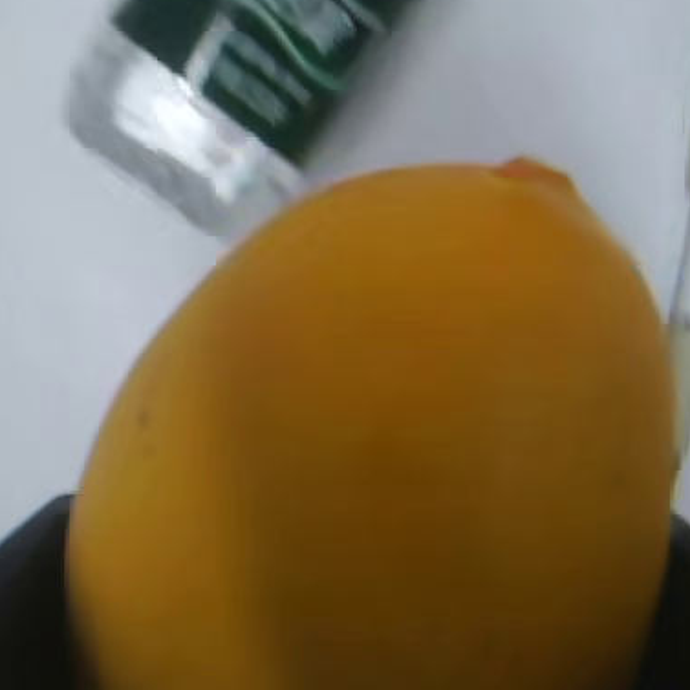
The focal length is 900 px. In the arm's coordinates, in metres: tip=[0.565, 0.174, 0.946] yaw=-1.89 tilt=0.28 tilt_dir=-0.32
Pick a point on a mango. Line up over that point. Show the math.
Mango: at (379, 484)
Where the gripper would land: (354, 586)
Error right in the picture ≈ 0.001 m
Error up in the picture ≈ 0.025 m
Picture right, in the arm's axes = (cos(yaw), sin(yaw)) = (cos(-1.89), sin(-1.89)) = (-0.314, -0.949)
Picture up, in the arm's axes = (-sin(yaw), cos(yaw)) = (0.949, -0.314)
Move = error right * picture right + error up * picture up = 0.001 * (-0.314, -0.949) + 0.025 * (0.949, -0.314) = (0.023, -0.009) m
Goal = tip + move = (0.565, 0.174) + (0.023, -0.009) = (0.588, 0.165) m
Distance to move = sqrt(0.023^2 + (-0.009)^2) = 0.025 m
Already lined up (within 0.02 m)? 0.025 >= 0.02, so no
